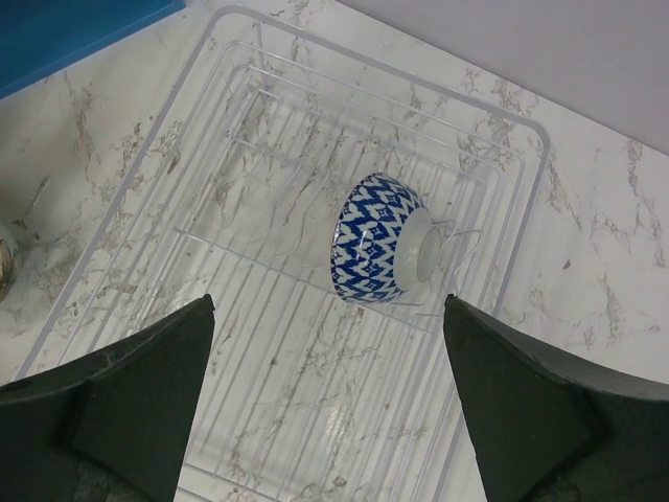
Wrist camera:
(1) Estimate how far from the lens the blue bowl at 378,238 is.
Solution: 30 centimetres.
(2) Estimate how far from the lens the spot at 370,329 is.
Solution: 41 centimetres.
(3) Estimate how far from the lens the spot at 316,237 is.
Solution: 43 centimetres.
